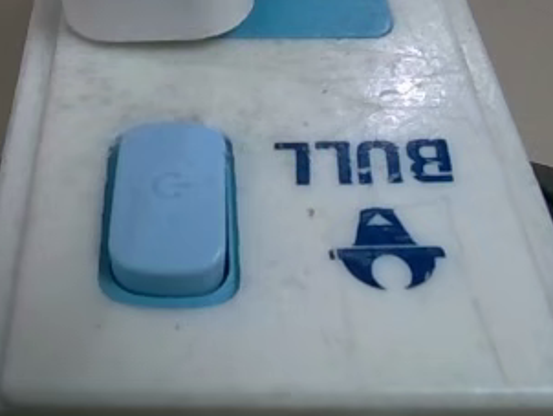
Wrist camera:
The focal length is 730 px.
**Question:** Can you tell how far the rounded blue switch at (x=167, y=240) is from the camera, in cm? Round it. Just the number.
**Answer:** 7

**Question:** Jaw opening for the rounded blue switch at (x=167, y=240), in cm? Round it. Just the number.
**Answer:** 1

